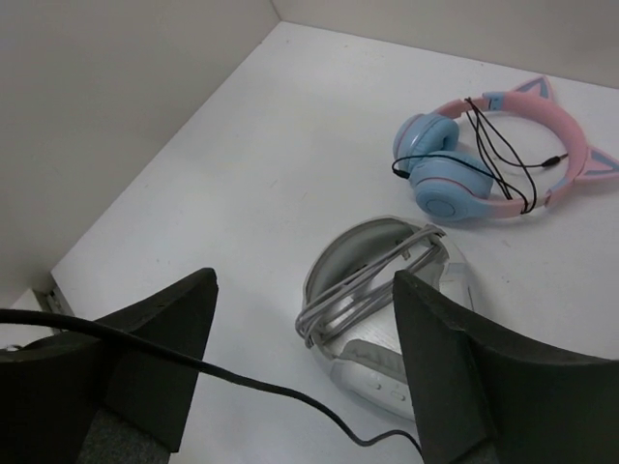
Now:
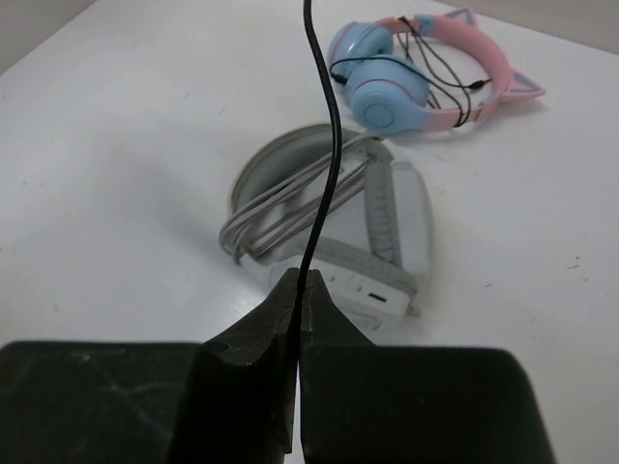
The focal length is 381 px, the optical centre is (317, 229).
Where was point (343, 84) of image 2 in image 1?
[406, 178]
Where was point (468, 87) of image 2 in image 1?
[540, 166]
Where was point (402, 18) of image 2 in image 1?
[469, 100]
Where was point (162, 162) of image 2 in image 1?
[256, 245]
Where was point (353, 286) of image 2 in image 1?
[398, 395]
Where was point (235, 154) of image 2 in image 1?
[314, 238]
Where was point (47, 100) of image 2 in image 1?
[174, 188]
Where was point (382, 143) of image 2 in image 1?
[441, 239]
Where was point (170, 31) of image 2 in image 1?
[264, 120]
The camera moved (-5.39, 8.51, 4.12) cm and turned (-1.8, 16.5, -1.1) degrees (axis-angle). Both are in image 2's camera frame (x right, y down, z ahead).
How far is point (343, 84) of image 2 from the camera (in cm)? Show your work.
In image 1: (406, 178)
Lens distortion: small
Without the rotation = (406, 178) rotated by (1.8, -16.5, 1.1) degrees = (296, 168)
Parallax in y = 168 − 84 = 84 px
Pixels from centre = 168 − 229 = -61 px
Depth = (focal length × move down − pixels from centre × move ahead) / parallax = (381 × 8.51 − (-61) × 4.12) / 84 = (3242.31 − (-251.32)) / 84 = 3493.63 / 84 = 41.6 cm
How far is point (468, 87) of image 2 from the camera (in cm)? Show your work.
In image 1: (540, 166)
Lens distortion: small
Without the rotation = (540, 166) rotated by (1.8, -16.5, 1.1) degrees = (413, 164)
Parallax in y = 164 − 87 = 77 px
Pixels from centre = 164 − 229 = -65 px
Depth = (focal length × move down − pixels from centre × move ahead) / parallax = (381 × 8.51 − (-65) × 4.12) / 77 = (3242.31 − (-267.8)) / 77 = 3510.11 / 77 = 45.6 cm
